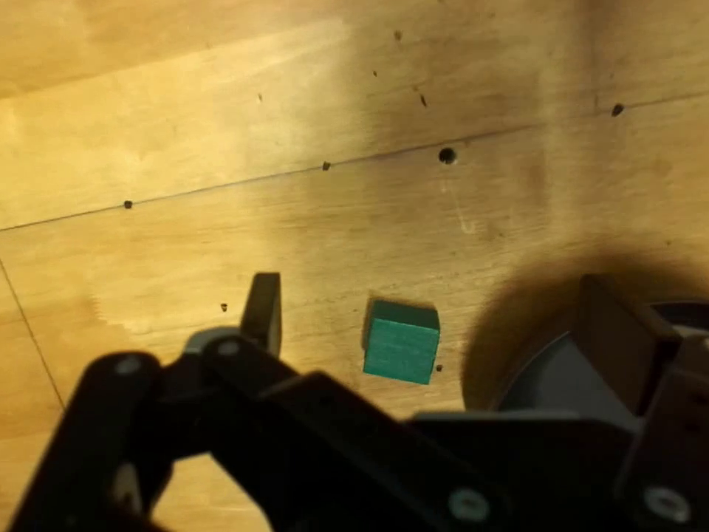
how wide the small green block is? About 47 millimetres, judging by the image.
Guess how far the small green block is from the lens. Depth: 362 millimetres.
